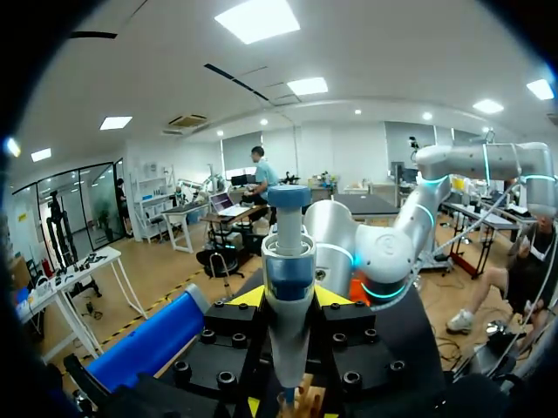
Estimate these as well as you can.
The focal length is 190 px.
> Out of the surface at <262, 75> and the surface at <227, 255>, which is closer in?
The surface at <227, 255>.
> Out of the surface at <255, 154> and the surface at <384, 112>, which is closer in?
The surface at <255, 154>.
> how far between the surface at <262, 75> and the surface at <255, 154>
1.25 m.
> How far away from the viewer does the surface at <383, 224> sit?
3.56 m.
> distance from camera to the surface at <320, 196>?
3.83 m.
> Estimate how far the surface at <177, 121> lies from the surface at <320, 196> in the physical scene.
3.54 m.
